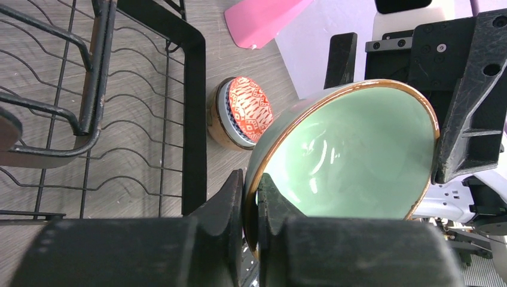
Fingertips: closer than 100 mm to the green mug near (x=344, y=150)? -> Yes.
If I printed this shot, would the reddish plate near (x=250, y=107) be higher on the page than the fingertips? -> Yes.
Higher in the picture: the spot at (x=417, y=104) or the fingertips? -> The spot at (x=417, y=104).
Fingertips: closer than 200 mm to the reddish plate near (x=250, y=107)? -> No.
